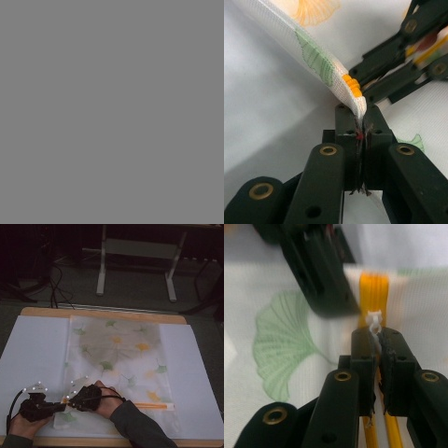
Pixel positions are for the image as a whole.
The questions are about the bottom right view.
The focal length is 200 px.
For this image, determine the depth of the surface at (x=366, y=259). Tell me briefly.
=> I'd say 145 mm.
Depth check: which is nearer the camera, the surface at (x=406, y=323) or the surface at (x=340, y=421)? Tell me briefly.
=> Should be the surface at (x=340, y=421).
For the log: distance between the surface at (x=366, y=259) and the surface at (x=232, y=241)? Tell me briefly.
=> ~99 mm
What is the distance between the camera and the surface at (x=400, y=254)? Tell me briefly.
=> 145 mm from the camera.
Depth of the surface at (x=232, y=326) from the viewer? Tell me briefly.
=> It's roughly 136 mm from the lens.
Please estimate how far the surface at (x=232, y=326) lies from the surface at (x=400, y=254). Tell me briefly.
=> About 126 mm, straight-line.
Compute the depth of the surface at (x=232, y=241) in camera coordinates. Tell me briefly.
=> 156 mm from the camera.
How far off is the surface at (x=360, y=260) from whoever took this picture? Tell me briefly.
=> It's about 144 mm away.
